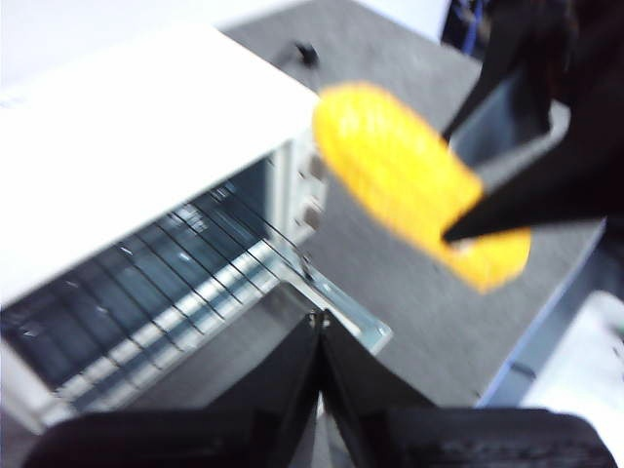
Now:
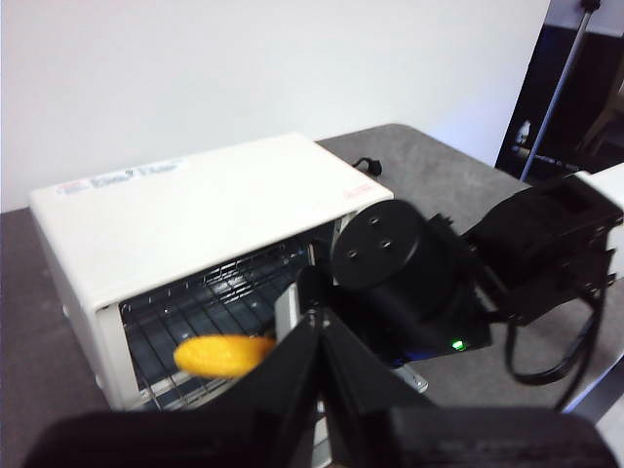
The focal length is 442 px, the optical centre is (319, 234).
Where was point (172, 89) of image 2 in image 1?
out of view
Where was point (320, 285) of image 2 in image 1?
moved
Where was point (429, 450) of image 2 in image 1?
on the gripper
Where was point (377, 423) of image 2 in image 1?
on the gripper
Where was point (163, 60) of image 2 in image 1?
out of view
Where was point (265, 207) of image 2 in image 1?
[163, 150]
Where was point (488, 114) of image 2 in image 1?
out of view
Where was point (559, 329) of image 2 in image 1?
hidden
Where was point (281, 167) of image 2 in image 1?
[180, 83]
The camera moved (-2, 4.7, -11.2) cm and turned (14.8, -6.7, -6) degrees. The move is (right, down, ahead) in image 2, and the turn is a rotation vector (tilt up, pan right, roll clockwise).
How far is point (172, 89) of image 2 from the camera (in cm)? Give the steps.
In image 1: out of view, so can't triangulate
Estimated depth ≈ 82.9 cm
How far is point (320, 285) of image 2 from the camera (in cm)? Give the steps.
In image 1: it moved, so can't triangulate
Estimated depth ≈ 28.7 cm
